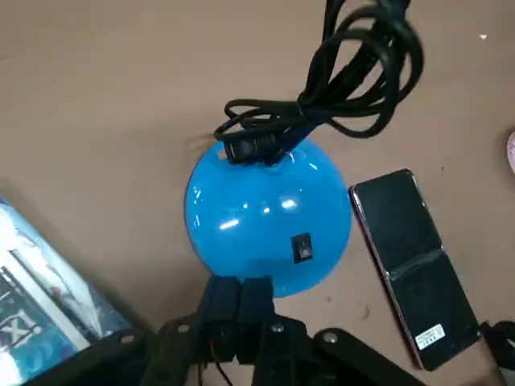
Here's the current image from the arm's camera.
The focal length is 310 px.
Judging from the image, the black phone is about 167 mm long.
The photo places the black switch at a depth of 221 mm.
